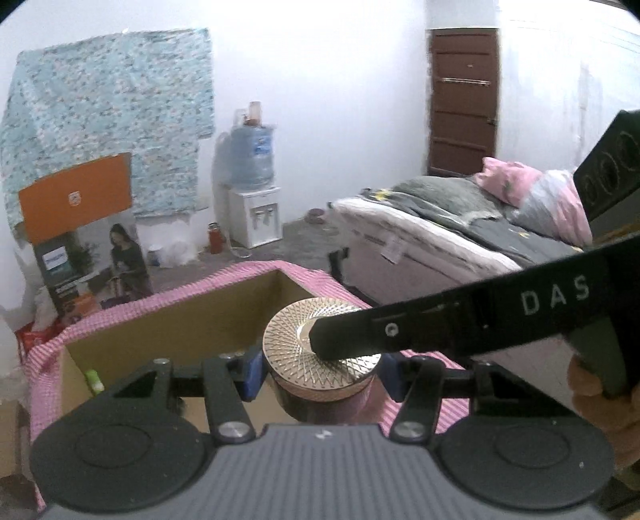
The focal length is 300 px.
the open cardboard box at (172, 320) depth value: 0.34m
jar position in the image: (320, 376)
Euclidean the point at (302, 222)–the point at (389, 151): 1.12m
